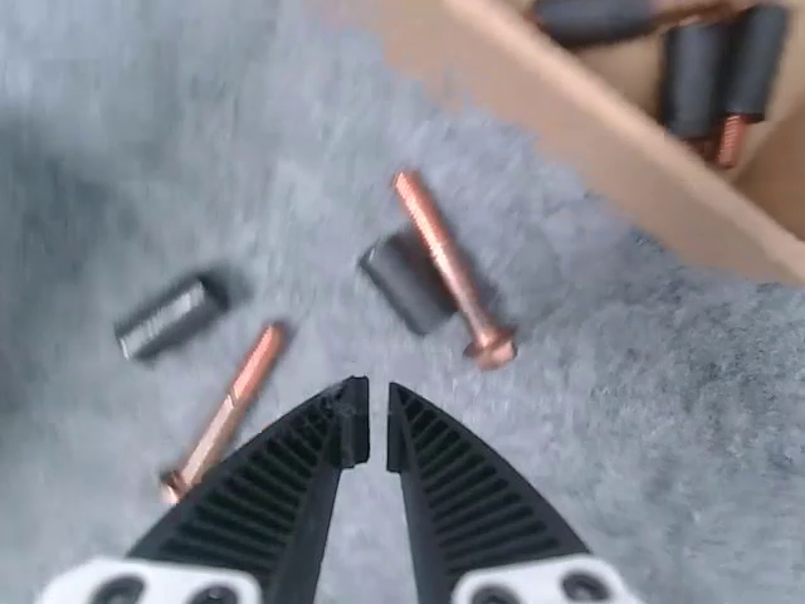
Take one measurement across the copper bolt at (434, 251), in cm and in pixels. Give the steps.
Real size ≈ 7.2 cm
Edge pixels: (392, 182), (501, 363)
Size in the image = √((501 − 392)² + (363 − 182)²) = 211 px
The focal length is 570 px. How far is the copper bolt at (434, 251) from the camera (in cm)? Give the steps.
Distance = focal length × real size ÷ size in the image = 570 × 7.2 ÷ 211 = 19.5 cm
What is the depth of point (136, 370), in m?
0.20
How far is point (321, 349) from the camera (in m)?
0.20
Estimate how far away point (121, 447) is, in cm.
20.7
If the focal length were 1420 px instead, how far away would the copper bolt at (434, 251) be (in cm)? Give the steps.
Distance = focal length × real size ÷ size in the image = 1420 × 7.2 ÷ 211 = 48.5 cm
